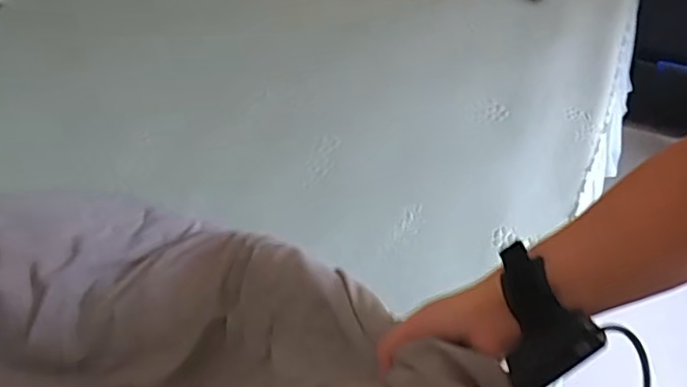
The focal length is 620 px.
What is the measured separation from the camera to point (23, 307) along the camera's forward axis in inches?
32.98

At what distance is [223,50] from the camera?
1250 millimetres

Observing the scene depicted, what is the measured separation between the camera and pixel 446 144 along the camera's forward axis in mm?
1069

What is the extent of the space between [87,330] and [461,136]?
606 mm

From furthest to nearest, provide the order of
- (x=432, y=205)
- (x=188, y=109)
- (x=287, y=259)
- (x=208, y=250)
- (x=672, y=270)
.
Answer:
(x=188, y=109) → (x=432, y=205) → (x=208, y=250) → (x=287, y=259) → (x=672, y=270)

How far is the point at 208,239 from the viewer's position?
873 millimetres

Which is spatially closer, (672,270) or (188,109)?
(672,270)

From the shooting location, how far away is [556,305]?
438 millimetres

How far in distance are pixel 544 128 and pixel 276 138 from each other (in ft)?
1.524

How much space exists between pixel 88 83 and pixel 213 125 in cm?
22.5

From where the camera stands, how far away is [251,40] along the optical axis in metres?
1.263

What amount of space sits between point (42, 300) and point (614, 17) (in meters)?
1.113

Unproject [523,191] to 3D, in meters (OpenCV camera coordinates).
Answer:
(0.315, -0.002, 1.057)

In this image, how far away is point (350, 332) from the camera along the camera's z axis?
0.551m

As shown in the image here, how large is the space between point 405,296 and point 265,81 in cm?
48.1

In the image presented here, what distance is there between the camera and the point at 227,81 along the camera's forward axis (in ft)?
3.994

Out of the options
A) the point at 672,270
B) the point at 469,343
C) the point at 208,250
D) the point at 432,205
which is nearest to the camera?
the point at 672,270

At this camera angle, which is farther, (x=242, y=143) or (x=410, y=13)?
(x=410, y=13)

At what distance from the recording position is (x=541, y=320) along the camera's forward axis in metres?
0.439

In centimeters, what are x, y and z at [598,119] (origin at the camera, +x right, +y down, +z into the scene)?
(45.6, -13.4, 105.5)

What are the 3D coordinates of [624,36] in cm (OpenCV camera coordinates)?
(56.0, -31.8, 115.9)

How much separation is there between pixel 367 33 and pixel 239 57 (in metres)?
0.243
